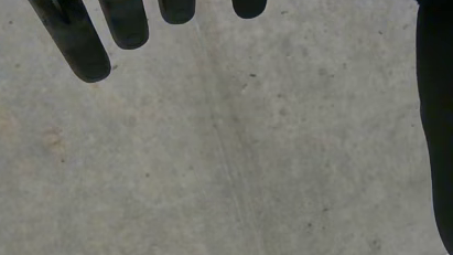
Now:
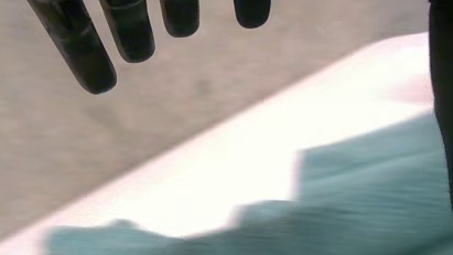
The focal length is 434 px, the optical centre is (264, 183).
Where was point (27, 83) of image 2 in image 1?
[229, 233]
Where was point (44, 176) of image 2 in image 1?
out of view
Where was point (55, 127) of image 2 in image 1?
out of view
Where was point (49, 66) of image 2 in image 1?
[248, 220]
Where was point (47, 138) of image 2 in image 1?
out of view
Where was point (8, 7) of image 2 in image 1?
[227, 170]
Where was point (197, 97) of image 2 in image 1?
out of view
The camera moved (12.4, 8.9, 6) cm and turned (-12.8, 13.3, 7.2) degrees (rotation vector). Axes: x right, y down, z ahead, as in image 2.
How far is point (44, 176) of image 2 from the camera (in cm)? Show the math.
In image 1: out of view, so can't triangulate
Estimated depth ≈ 65.9 cm
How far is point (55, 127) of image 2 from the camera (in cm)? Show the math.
In image 1: out of view, so can't triangulate
Estimated depth ≈ 65.6 cm
